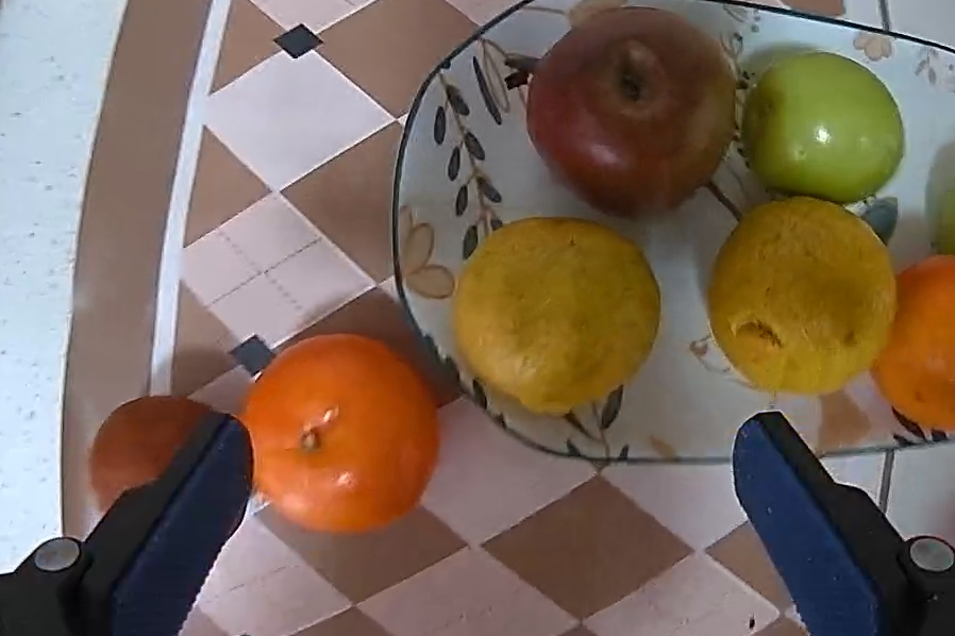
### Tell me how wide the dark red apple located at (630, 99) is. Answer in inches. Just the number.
2.3

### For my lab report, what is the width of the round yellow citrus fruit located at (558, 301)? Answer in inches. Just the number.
2.1

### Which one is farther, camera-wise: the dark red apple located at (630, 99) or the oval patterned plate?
oval patterned plate

